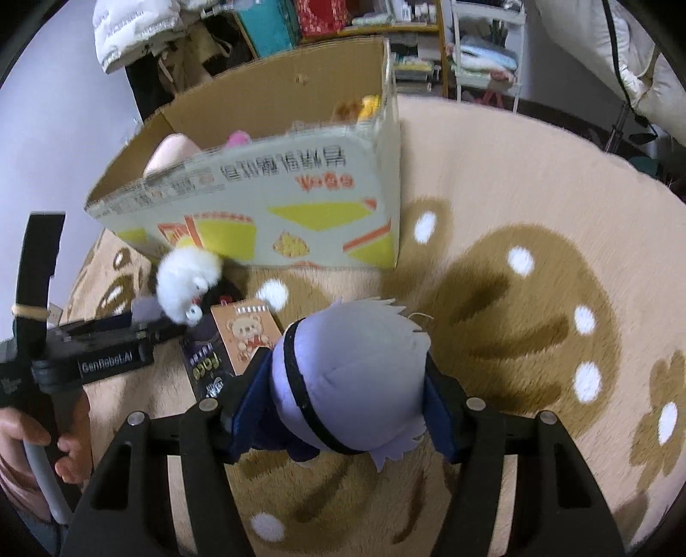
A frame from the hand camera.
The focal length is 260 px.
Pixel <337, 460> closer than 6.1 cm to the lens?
no
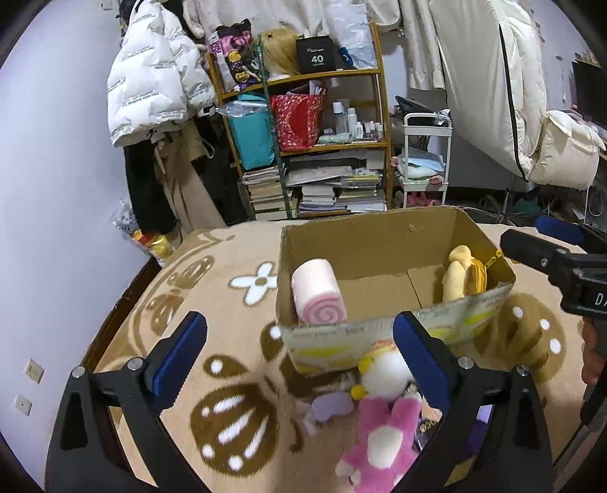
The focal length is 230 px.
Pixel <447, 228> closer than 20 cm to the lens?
no
